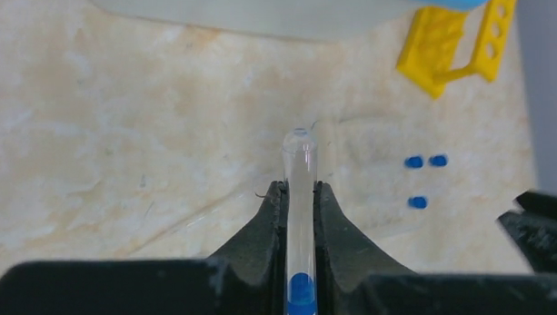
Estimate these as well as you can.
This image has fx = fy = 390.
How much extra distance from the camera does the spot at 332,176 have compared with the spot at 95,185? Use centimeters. 10.3 centimetres.
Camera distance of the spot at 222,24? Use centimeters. 37.2 centimetres.
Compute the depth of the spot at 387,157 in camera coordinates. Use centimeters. 47.6 centimetres.
